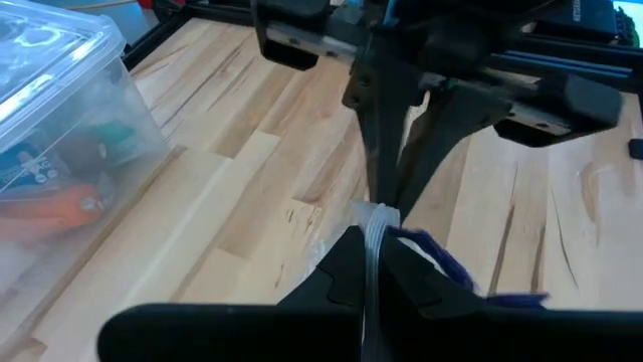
Prompt: depth from camera for the surface at x=514, y=118
Response: 174 millimetres

Prompt: depth from camera for the surface at x=187, y=60
Response: 545 millimetres

Prompt: depth from camera for the surface at x=530, y=211
Response: 336 millimetres

Prompt: depth from camera for the surface at x=616, y=153
Response: 369 millimetres

